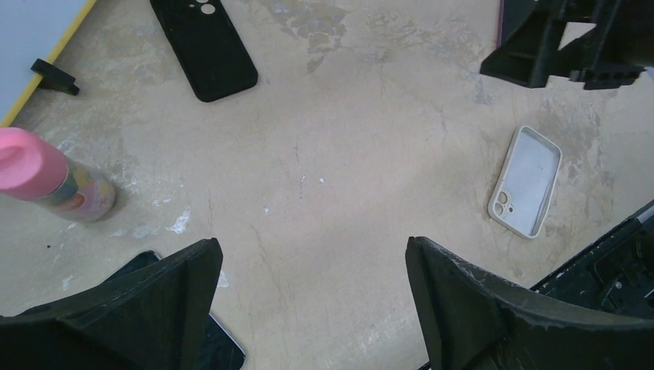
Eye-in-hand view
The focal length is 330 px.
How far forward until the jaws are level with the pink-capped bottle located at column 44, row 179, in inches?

About 2.7 inches along the axis.

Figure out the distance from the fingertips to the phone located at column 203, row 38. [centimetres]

It's 34.0 centimetres.

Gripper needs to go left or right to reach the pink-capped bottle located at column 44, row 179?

The pink-capped bottle located at column 44, row 179? left.

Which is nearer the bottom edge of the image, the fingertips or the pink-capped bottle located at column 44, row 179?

The fingertips are closer to the bottom edge than the pink-capped bottle located at column 44, row 179.

